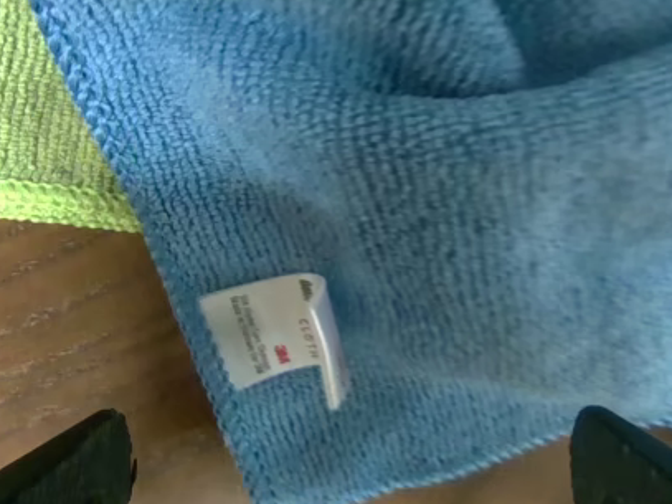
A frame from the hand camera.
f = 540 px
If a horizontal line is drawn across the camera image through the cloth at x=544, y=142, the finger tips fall below it.
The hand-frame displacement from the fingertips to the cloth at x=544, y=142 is 3.0 cm right, 5.3 cm up and 0.8 cm forward.
